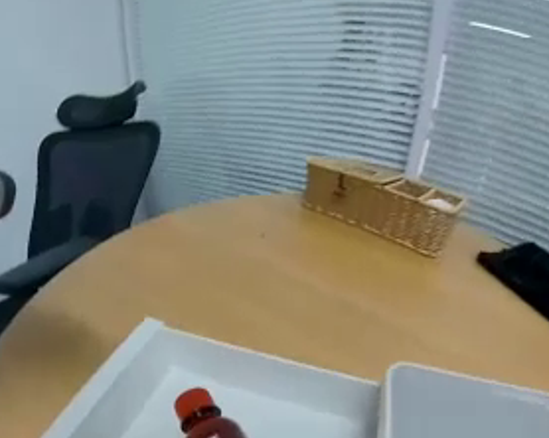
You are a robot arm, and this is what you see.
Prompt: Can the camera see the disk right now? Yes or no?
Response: No.

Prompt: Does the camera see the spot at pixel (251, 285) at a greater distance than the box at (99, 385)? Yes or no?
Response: Yes.

